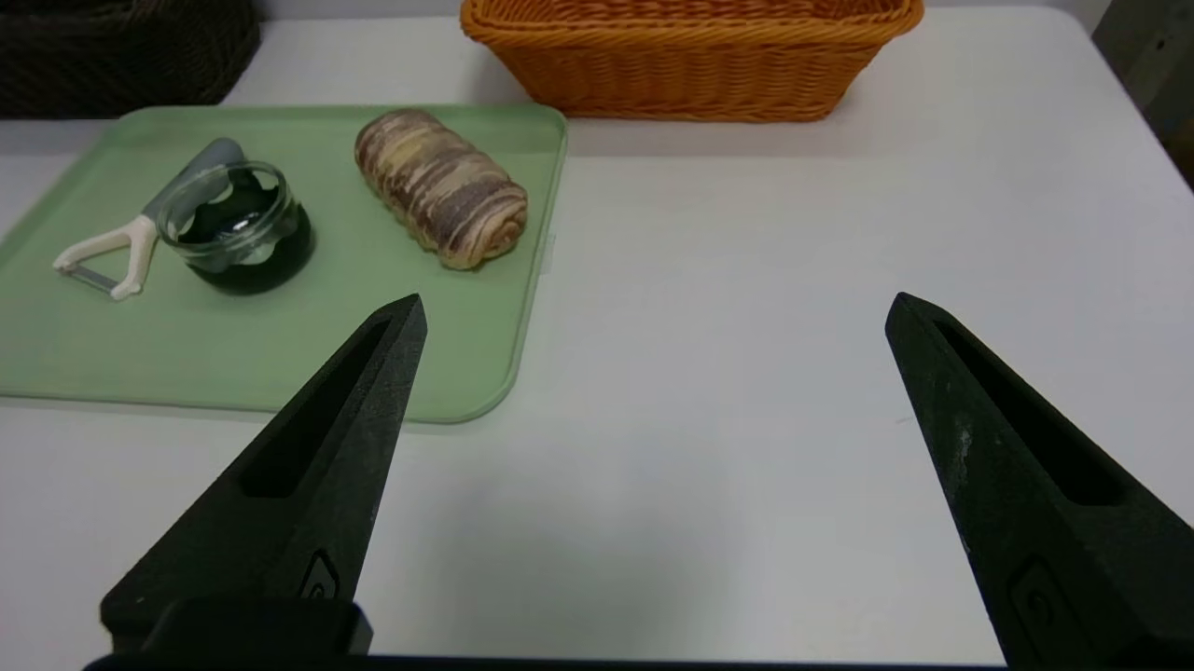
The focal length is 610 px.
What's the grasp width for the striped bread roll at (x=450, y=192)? 2.6 in
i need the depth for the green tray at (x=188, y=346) 14.2 in
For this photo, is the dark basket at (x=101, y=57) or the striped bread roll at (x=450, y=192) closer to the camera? the striped bread roll
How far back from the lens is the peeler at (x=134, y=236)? 16.0 in
